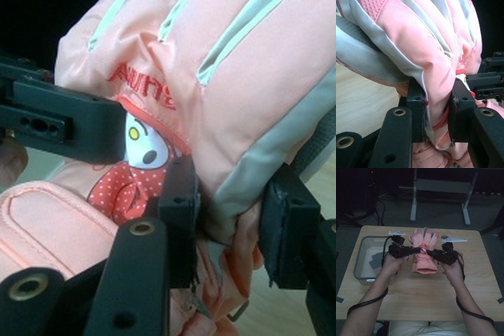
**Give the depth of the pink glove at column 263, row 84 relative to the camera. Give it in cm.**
6.9 cm

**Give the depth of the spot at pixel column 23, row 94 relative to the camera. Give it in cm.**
11.0 cm

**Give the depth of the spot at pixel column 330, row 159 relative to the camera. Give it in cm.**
29.6 cm

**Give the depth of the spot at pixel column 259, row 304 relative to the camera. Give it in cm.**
23.6 cm

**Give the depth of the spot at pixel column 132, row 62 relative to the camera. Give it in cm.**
10.0 cm

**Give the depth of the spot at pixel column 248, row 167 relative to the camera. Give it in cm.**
7.8 cm

